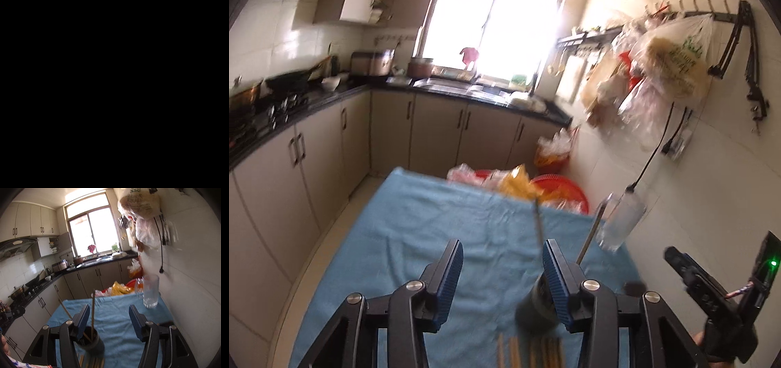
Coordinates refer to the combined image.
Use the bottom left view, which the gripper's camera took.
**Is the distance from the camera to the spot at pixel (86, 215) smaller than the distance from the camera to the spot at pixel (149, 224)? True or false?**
False.

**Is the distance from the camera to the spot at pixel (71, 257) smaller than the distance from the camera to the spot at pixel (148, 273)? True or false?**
False.

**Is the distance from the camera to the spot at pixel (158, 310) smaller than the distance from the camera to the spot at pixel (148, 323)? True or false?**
False.

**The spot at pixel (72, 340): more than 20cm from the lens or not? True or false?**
False.

